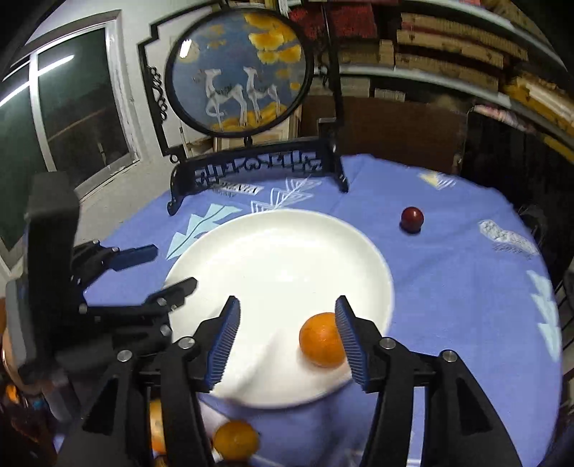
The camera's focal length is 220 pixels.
Query: What depth would a depth sensor at the camera report for pixel [118, 341]?
Result: 3.6in
Query: distance from camera to pixel [120, 247]?
Result: 14.3in
Query: Estimate the distance from the camera to pixel [163, 147].
Result: 16.1in
Query: If I'm looking through this camera, how far away is pixel [237, 413]?
Result: 6.0in
Query: dist pixel [219, 360] to pixel [394, 384]?
Result: 2.6in
Query: What distance separates pixel [394, 384] from the camera?
Result: 2.1in
